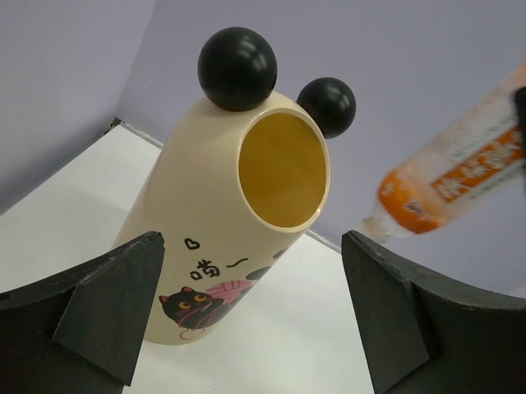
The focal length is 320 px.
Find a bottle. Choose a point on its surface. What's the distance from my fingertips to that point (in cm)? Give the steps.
Where the fingertips would meet: pixel (252, 236), depth ≈ 14.9 cm
Bottle: pixel (475, 158), depth ≈ 23.6 cm
Forward = object depth − fingertip depth = 23.6 − 14.9 = 8.7 cm
Right of the fingertips ≈ 16.2 cm
Down from the fingertips ≈ -4.9 cm
Distance = √(forward² + right² + down²) = √(8.7² + 16.2² + (-4.9)²) = 19.0 cm
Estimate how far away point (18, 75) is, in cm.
37.1
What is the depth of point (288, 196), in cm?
43.5
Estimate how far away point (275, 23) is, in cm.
62.0
